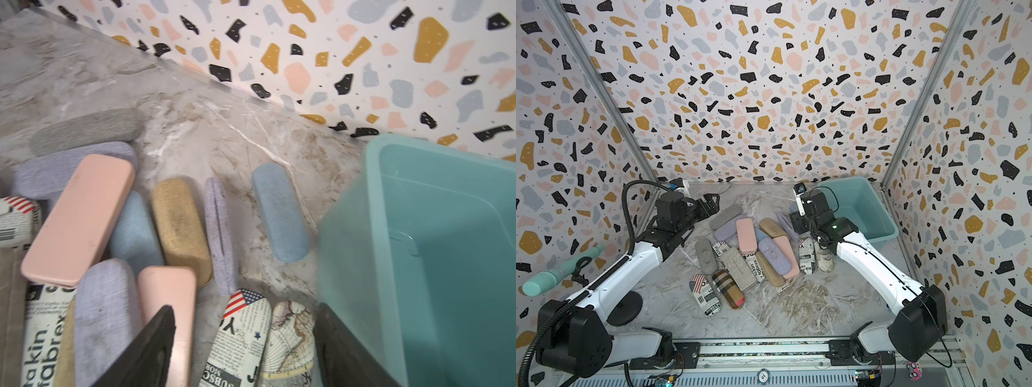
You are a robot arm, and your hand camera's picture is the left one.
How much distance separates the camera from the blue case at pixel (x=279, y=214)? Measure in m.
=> 0.333 m
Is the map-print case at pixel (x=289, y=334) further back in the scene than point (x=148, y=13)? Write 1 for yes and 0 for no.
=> 0
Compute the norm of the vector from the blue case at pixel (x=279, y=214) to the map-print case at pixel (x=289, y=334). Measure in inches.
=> 5.8 in
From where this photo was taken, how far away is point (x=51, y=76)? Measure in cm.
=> 40.6 cm
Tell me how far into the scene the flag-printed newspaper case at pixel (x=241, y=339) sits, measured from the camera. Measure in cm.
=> 26.1 cm
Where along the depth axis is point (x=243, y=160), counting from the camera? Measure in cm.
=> 40.7 cm
